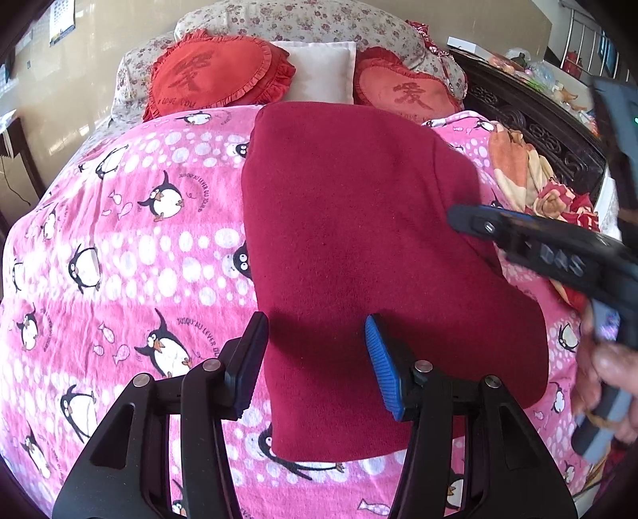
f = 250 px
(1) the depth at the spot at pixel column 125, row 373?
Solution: About 5.4 inches
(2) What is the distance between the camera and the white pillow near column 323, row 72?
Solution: About 20.5 inches
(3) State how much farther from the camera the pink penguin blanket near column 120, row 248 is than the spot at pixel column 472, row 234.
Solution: About 1.4 inches
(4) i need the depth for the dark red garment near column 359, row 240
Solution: About 5.4 inches
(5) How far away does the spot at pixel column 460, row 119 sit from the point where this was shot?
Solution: About 15.5 inches
